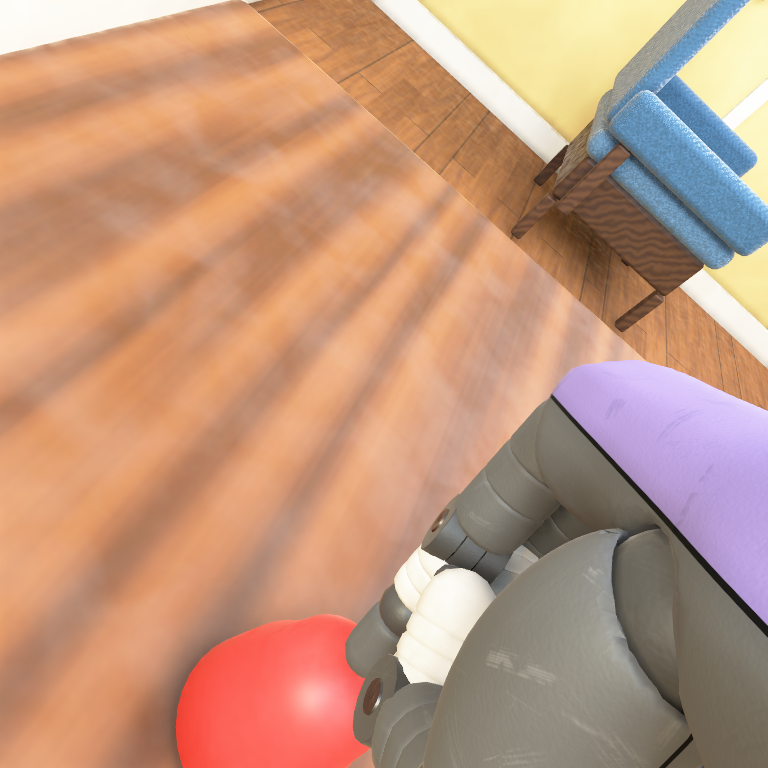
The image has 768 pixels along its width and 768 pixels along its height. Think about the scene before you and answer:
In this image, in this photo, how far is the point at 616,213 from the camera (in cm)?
255.1

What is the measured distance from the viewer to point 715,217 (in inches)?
92.94

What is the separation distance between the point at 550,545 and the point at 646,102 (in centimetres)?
244.8

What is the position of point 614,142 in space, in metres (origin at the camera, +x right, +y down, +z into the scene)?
(0.833, -0.873, 2.385)

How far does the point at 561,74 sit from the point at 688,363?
5.071 ft

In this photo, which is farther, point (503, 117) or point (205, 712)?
point (503, 117)

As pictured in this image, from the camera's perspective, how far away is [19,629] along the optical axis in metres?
0.204

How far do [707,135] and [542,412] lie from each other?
330.6 cm

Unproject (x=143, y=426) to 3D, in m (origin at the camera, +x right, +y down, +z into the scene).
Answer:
(-0.097, 0.017, 0.267)

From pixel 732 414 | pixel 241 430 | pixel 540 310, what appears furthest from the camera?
pixel 540 310

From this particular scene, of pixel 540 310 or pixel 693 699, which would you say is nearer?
pixel 693 699

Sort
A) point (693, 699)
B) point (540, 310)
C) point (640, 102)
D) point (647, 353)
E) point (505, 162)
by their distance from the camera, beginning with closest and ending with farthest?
point (693, 699) → point (540, 310) → point (640, 102) → point (647, 353) → point (505, 162)

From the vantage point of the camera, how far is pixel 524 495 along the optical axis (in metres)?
0.134

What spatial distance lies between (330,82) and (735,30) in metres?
3.185

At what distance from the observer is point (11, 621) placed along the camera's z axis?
0.668ft

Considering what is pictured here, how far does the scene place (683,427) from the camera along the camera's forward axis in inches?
3.46

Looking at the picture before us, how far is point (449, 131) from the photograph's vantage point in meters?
2.951

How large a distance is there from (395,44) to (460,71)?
39.3 cm

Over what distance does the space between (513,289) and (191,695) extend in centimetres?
39.7

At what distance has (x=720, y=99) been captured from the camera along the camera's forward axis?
10.210ft

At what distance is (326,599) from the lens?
10.71 inches

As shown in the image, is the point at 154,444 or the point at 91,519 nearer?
the point at 91,519

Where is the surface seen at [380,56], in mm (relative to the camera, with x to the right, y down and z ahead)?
(-16, -1474, 2971)
